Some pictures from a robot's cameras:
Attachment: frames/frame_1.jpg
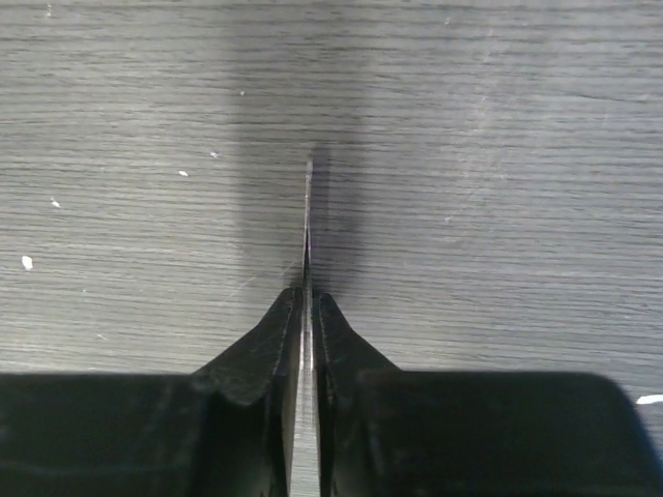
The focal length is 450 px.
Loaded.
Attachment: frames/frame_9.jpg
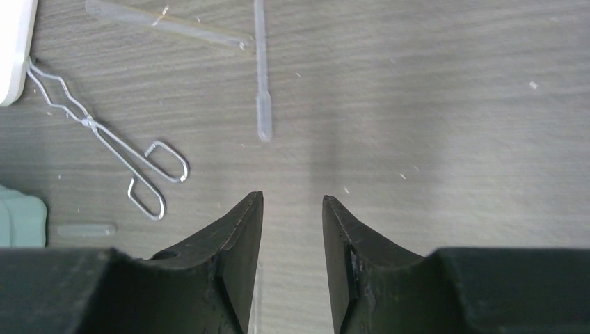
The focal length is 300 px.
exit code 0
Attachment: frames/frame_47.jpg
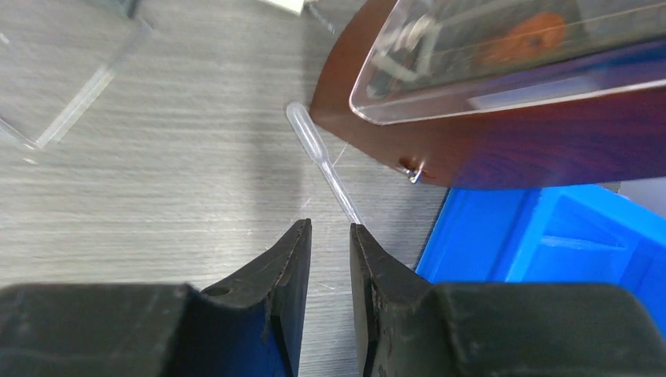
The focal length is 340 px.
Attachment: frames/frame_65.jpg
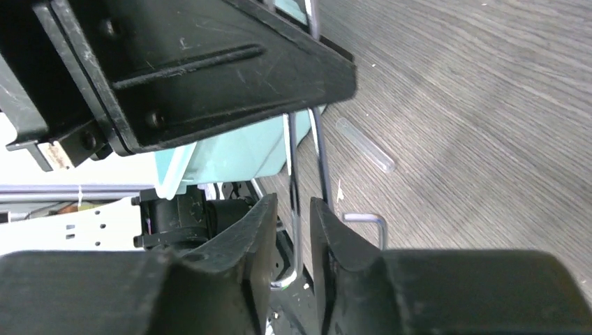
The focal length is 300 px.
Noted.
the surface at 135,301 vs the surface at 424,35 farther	The surface at 424,35
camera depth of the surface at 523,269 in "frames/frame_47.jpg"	6.5 inches
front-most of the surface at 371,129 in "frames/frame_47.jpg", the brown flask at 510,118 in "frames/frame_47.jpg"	The brown flask at 510,118 in "frames/frame_47.jpg"
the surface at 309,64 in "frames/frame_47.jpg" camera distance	8.3 inches
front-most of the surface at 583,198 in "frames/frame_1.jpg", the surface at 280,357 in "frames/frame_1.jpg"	The surface at 280,357 in "frames/frame_1.jpg"
